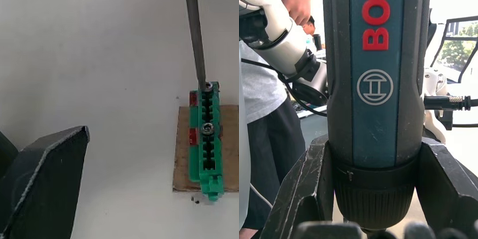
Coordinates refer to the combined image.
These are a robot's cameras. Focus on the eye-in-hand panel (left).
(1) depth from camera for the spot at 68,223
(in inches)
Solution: ~4 in
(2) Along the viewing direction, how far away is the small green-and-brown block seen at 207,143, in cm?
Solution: ~13 cm
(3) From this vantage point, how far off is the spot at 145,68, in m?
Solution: ~0.18 m
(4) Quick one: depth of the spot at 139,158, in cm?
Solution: ~15 cm
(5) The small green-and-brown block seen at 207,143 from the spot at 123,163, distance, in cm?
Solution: ~4 cm
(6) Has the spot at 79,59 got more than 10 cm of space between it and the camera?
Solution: yep
